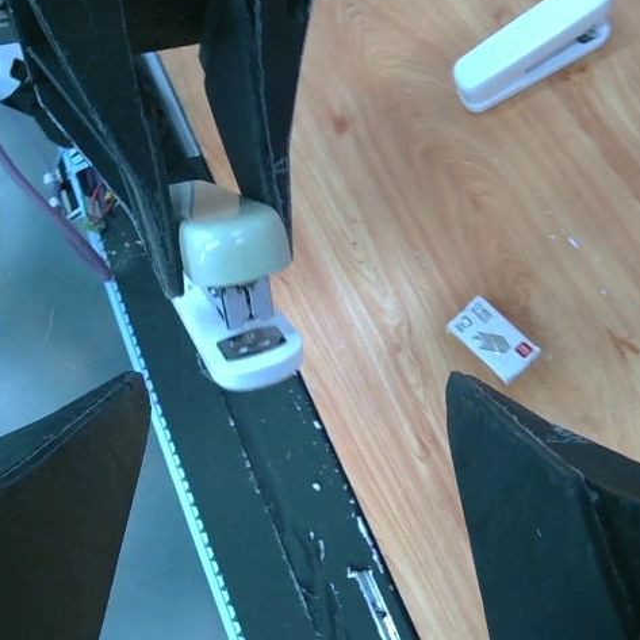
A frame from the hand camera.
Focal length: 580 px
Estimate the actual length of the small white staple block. A ruler laid along the small white staple block would read about 5.4 centimetres.
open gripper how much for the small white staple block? The physical width of the small white staple block comes out to 3.0 centimetres.
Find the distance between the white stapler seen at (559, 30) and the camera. The white stapler seen at (559, 30) is at a depth of 36.8 centimetres.
